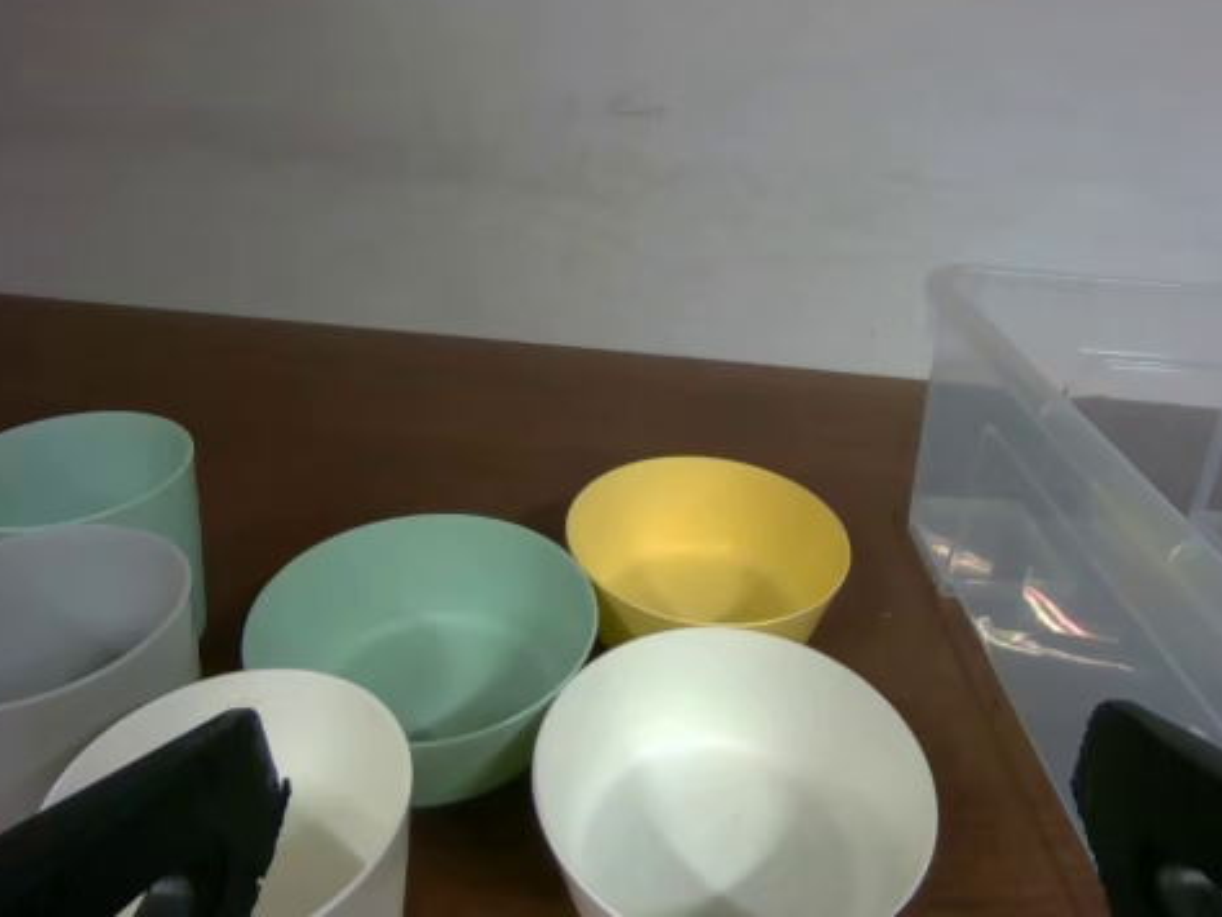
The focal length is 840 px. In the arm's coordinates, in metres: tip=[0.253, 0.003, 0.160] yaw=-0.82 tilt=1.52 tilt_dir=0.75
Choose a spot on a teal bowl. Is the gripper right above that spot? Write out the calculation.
Teal bowl: at (435, 608)
Where the gripper would land: below the picture
Error right in the picture ≈ -0.089 m
Error up in the picture ≈ 0.205 m
Picture right, in the arm's axes = (cos(yaw), sin(yaw)) = (cos(-0.82), sin(-0.82)) = (0.682, -0.731)
Picture up, in the arm's axes = (-sin(yaw), cos(yaw)) = (0.731, 0.682)
Move = error right × picture right + error up × picture up = -0.089 × (0.682, -0.731) + 0.205 × (0.731, 0.682) = (0.089, 0.205) m
Target = tip + move = (0.253, 0.003) + (0.089, 0.205) = (0.342, 0.208) m
Distance to move = √(0.089² + 0.205²) = 0.223 m
Lined up (within 0.02 m)? 0.223 ≥ 0.02, so no
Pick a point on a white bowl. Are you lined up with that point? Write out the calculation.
White bowl: at (740, 791)
Where the gripper would land: below the picture
Error right in the picture ≈ 0.035 m
Error up in the picture ≈ 0.129 m
Picture right, in the arm's axes = (cos(yaw), sin(yaw)) = (cos(-0.82), sin(-0.82)) = (0.682, -0.731)
Picture up, in the arm's axes = (-sin(yaw), cos(yaw)) = (0.731, 0.682)
Move = error right × picture right + error up × picture up = 0.035 × (0.682, -0.731) + 0.129 × (0.731, 0.682) = (0.118, 0.062) m
Target = tip + move = (0.253, 0.003) + (0.118, 0.062) = (0.371, 0.065) m
Distance to move = √(0.118² + 0.062²) = 0.133 m
Lined up (within 0.02 m)? 0.133 ≥ 0.02, so no
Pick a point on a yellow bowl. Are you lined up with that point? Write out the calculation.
Yellow bowl: at (711, 546)
Where the gripper would land: below the picture
Error right in the picture ≈ 0.028 m
Error up in the picture ≈ 0.268 m
Picture right, in the arm's axes = (cos(yaw), sin(yaw)) = (cos(-0.82), sin(-0.82)) = (0.682, -0.731)
Picture up, in the arm's axes = (-sin(yaw), cos(yaw)) = (0.731, 0.682)
Move = error right × picture right + error up × picture up = 0.028 × (0.682, -0.731) + 0.268 × (0.731, 0.682) = (0.215, 0.162) m
Target = tip + move = (0.253, 0.003) + (0.215, 0.162) = (0.468, 0.165) m
Distance to move = √(0.215² + 0.162²) = 0.269 m
Lined up (within 0.02 m)? 0.269 ≥ 0.02, so no
